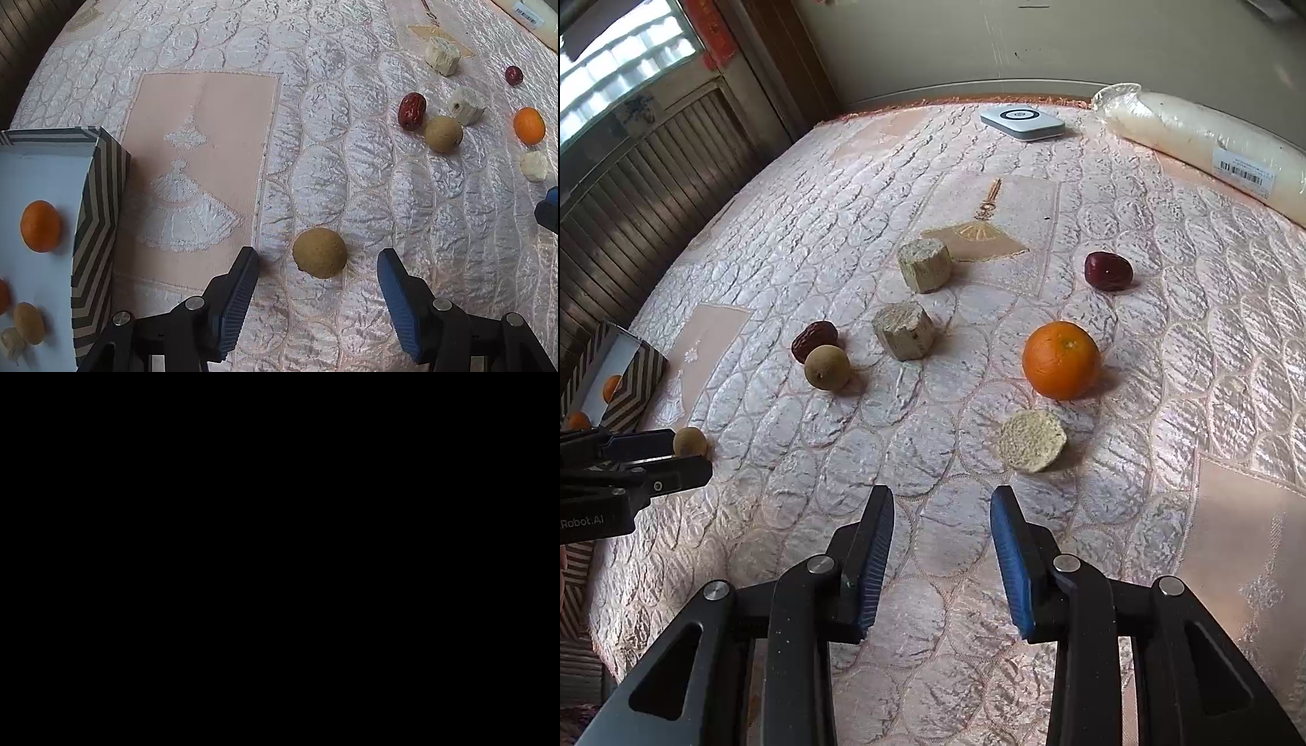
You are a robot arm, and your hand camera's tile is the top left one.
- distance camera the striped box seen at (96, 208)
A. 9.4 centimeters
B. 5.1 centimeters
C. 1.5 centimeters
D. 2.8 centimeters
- A
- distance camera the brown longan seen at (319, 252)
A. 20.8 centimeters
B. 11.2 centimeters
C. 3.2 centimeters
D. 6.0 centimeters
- B
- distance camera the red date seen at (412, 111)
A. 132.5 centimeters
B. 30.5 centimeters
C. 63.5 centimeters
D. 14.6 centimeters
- D
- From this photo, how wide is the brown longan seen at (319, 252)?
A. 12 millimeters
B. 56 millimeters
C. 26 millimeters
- C
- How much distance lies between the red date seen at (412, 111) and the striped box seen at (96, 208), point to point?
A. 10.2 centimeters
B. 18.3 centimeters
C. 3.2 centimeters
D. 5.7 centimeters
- B
